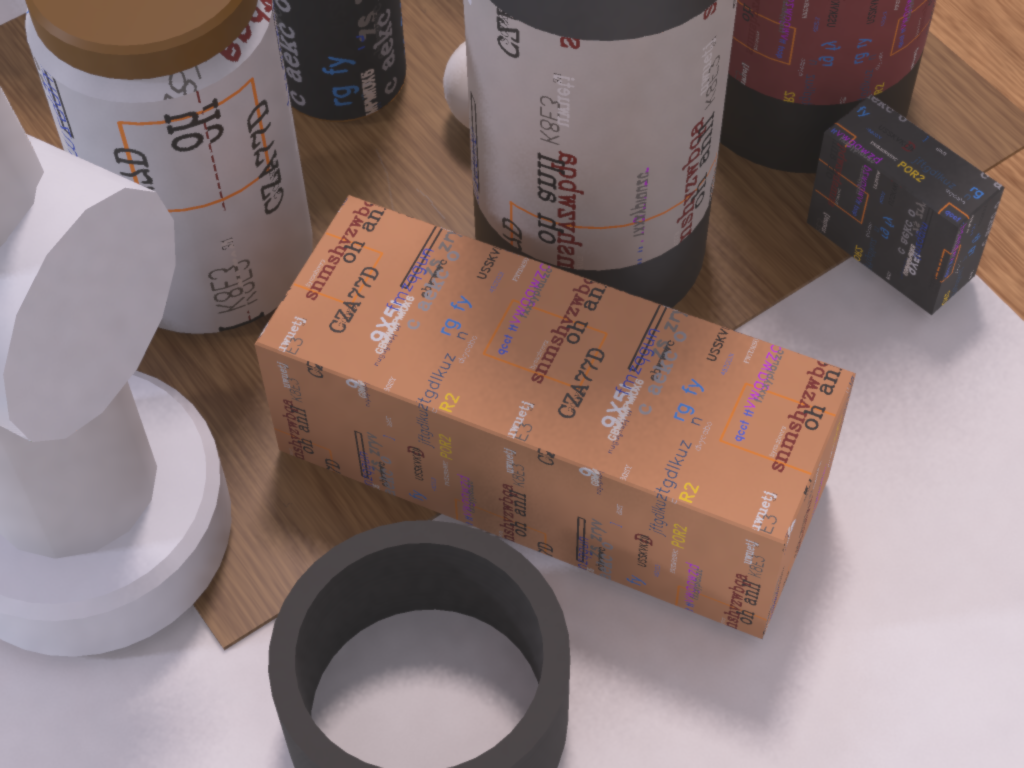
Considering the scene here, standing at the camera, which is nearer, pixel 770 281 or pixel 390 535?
pixel 390 535

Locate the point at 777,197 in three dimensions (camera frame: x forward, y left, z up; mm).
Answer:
(714, -103, 72)

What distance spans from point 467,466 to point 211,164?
12.9cm

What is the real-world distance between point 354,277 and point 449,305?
0.111ft

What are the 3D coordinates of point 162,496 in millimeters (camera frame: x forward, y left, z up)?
(604, 115, -37)

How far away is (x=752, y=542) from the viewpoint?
562 mm

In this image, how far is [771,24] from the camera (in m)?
0.66

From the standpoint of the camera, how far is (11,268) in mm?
462

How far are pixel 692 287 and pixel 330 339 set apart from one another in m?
0.16

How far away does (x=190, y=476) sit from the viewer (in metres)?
0.61

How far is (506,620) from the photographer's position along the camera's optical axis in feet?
1.99

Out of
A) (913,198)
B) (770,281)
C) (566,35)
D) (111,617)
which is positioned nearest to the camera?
(566,35)

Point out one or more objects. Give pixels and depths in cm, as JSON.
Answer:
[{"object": "box", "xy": [902, 203], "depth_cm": 65.3}]

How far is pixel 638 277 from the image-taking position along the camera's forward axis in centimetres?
65.5

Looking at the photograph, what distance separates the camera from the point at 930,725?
0.60 meters

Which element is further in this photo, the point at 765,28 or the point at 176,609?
the point at 765,28

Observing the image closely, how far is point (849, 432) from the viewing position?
25.91 inches

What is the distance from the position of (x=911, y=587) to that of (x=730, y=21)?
0.657 ft
